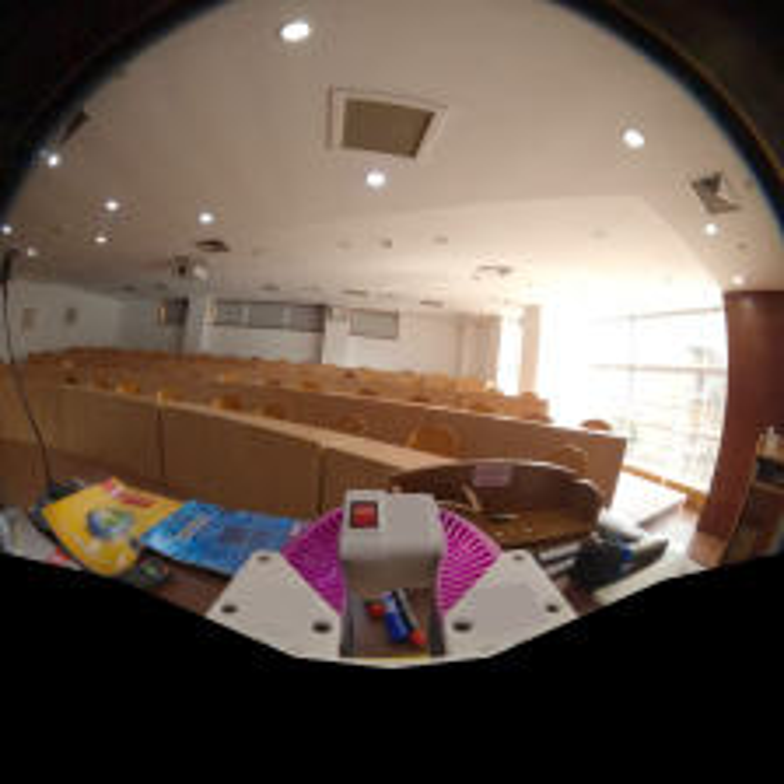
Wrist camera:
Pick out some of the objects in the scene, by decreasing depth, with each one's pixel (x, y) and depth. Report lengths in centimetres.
ceiling projector: [190, 267], 305.6 cm
wooden chair: [278, 411], 272.1 cm
wooden chair: [348, 425], 243.7 cm
wooden chair: [435, 439], 239.8 cm
wooden chair: [568, 456], 173.0 cm
black microphone: [596, 565], 31.2 cm
blue marker: [393, 621], 27.4 cm

